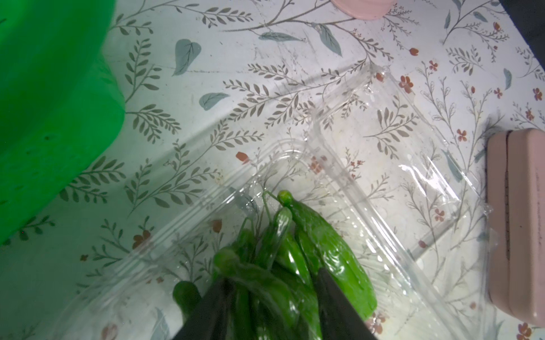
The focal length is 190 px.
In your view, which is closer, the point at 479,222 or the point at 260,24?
the point at 260,24

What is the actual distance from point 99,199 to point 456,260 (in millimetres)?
294

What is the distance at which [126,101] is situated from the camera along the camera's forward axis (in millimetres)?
135

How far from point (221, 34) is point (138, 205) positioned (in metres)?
0.140

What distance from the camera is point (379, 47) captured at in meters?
0.194

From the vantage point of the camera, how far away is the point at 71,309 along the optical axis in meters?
0.113

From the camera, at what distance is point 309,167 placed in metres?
0.159

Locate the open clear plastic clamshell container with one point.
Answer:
(384, 140)

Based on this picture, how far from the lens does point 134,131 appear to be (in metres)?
0.134

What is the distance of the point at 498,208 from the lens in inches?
7.28

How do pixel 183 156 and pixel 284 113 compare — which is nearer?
pixel 183 156

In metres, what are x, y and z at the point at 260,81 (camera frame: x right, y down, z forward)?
(-0.010, -0.070, 0.160)

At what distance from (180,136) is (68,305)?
115mm

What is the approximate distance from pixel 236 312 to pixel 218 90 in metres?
0.139

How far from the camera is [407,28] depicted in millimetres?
206

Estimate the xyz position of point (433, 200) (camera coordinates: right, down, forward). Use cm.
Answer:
(15.3, 2.7, 18.2)

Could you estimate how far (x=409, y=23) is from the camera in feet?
0.683

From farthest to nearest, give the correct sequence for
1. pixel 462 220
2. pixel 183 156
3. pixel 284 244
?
pixel 462 220, pixel 183 156, pixel 284 244
